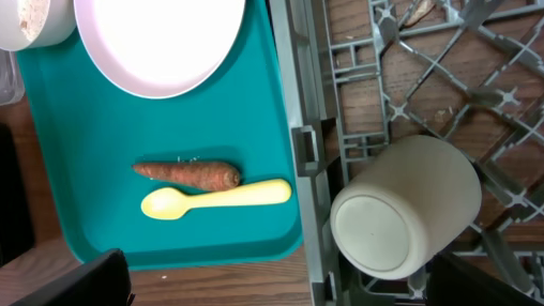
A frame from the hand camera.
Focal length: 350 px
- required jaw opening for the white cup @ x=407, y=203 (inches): 2.3
